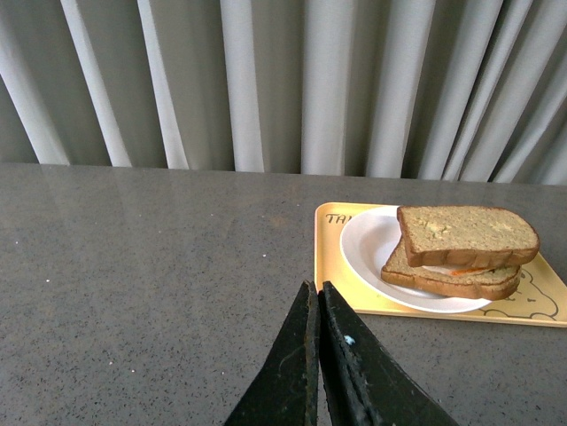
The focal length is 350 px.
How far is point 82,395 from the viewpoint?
12.50 inches

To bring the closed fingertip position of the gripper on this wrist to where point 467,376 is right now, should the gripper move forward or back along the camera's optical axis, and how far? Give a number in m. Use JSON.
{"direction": "forward", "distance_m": 0.231}

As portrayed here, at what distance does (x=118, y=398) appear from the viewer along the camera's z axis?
1.032ft

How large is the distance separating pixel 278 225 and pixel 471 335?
0.965 ft

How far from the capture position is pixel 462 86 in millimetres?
557

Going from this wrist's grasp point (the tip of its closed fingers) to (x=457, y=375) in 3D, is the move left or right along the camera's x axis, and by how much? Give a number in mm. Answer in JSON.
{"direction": "right", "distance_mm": 157}

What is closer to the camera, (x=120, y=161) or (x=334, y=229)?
(x=334, y=229)

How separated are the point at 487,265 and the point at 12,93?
2.599 feet

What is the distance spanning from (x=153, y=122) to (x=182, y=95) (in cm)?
11.1

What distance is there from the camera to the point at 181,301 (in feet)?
1.36

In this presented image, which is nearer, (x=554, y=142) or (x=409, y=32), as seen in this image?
(x=409, y=32)

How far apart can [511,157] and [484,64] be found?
0.19 meters

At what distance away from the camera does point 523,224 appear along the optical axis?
397 mm

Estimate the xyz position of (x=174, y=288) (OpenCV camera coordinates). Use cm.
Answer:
(-13.2, 8.7, 43.2)

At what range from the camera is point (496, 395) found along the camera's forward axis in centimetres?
31.8

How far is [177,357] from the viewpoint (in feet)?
1.15

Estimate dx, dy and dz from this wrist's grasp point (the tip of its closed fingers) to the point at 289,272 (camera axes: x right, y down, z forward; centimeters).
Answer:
(-0.1, 4.9, 35.6)

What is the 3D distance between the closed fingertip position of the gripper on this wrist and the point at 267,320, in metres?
0.30

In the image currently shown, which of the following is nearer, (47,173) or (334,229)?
(334,229)

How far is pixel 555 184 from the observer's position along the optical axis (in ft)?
2.16

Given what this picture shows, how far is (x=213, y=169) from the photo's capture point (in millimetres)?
724

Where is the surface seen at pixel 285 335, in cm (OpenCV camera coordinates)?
(0.1, 2.5, 7.5)

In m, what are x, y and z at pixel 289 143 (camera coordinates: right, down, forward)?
(0.012, -0.145, 0.692)

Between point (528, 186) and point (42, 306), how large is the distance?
79.5 centimetres

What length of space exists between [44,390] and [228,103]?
0.51 metres

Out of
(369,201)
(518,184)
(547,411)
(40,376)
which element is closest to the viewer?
(547,411)

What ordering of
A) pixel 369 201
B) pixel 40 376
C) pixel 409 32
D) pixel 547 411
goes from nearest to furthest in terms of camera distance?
pixel 547 411 < pixel 40 376 < pixel 409 32 < pixel 369 201
